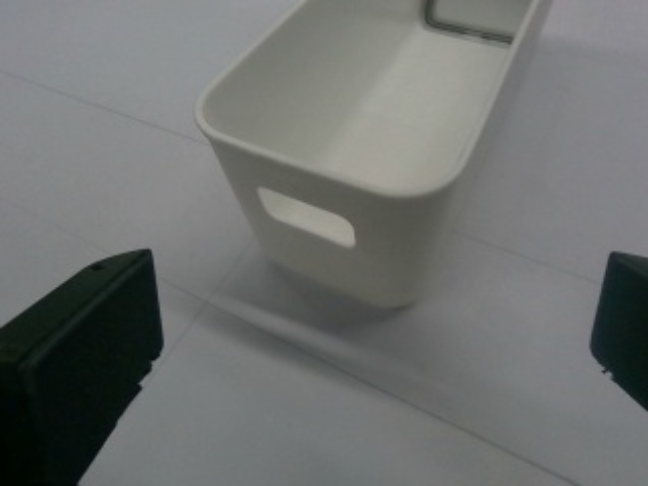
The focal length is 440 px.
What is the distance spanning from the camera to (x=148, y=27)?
0.378 metres

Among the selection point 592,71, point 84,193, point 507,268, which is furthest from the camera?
point 592,71

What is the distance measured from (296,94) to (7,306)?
187 mm

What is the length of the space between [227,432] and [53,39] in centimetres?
37.1

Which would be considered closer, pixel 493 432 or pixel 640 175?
pixel 493 432

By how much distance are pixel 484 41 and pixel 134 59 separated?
27.1 centimetres

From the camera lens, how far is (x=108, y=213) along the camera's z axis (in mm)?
262

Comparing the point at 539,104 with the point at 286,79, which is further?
the point at 539,104

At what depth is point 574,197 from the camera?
0.240 meters

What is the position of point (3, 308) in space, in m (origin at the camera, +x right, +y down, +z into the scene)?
(-0.168, 0.034, 0.232)

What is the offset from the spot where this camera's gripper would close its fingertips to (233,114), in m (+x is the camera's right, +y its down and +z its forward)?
(-0.048, -0.059, 0.068)

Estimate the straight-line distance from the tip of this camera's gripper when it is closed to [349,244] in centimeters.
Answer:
5.9

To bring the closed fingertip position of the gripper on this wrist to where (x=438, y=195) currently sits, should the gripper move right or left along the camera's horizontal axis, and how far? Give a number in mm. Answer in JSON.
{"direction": "right", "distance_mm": 23}

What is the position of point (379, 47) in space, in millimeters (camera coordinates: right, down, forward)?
(37, -129, 288)

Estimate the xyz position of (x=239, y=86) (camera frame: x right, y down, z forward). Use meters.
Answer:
(-0.034, -0.063, 0.178)

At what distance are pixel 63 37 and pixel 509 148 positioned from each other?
0.375 meters

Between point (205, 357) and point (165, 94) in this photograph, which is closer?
point (205, 357)

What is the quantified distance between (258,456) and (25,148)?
26.2 cm

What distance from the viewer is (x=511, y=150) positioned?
26.3 centimetres

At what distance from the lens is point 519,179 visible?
251 mm

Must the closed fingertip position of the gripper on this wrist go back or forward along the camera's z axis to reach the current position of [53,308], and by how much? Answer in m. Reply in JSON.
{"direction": "back", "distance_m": 0.044}

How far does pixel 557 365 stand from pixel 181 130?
261mm

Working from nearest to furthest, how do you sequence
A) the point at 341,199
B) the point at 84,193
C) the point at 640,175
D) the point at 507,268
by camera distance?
the point at 341,199, the point at 507,268, the point at 640,175, the point at 84,193

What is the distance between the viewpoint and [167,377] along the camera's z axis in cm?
20.4

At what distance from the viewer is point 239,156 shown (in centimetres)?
15.2

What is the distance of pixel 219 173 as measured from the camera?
0.894 feet

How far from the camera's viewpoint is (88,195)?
27.2 cm
